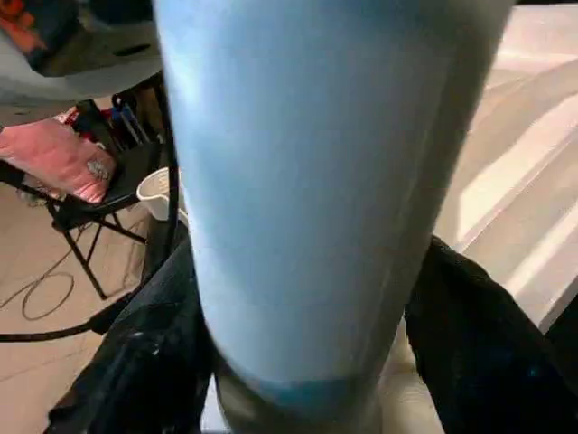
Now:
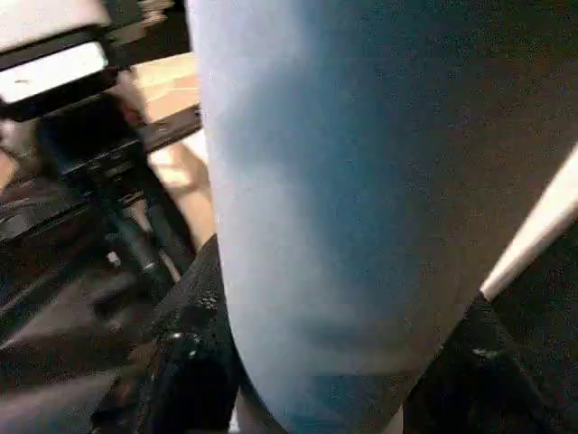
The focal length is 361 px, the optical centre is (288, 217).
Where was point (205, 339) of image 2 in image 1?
on the gripper
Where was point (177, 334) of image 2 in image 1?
on the gripper
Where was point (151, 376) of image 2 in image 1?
on the gripper
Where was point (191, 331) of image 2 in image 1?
on the gripper
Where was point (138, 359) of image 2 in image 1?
on the gripper
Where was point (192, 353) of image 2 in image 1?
on the gripper
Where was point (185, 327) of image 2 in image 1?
on the gripper
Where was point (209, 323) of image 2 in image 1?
on the gripper
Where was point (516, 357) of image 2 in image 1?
on the gripper
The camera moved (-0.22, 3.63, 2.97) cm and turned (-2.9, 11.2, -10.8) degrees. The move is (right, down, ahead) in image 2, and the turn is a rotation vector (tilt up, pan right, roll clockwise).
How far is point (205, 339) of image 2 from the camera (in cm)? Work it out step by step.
In image 1: it moves with the camera, so can't triangulate
Depth by eye ≈ 6.9 cm
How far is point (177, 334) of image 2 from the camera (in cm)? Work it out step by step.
In image 1: it moves with the camera, so can't triangulate
Depth by eye ≈ 6.7 cm
